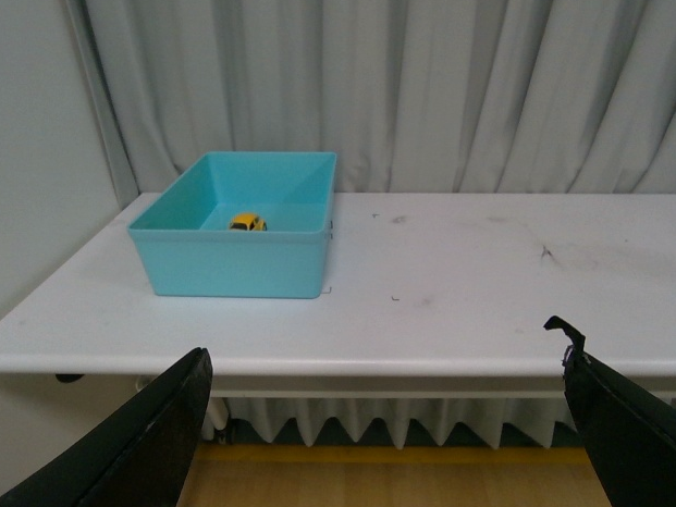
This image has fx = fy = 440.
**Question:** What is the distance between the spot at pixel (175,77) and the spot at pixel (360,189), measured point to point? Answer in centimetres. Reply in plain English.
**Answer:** Going straight from the spot at pixel (175,77) to the spot at pixel (360,189) covers 35.9 cm.

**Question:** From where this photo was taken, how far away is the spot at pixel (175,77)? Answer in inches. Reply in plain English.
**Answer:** Looking through the camera, the spot at pixel (175,77) is about 27.9 in away.

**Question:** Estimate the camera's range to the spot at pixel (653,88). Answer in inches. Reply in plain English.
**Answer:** Seen from the camera, the spot at pixel (653,88) lies at a depth of 26.8 in.

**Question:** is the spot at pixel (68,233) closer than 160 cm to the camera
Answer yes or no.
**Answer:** yes

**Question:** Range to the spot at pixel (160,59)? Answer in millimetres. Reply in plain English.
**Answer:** In camera coordinates, the spot at pixel (160,59) has a depth of 696 mm.

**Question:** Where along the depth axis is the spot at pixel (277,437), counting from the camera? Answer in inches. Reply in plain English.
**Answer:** From the lens, the spot at pixel (277,437) is about 39.8 in away.

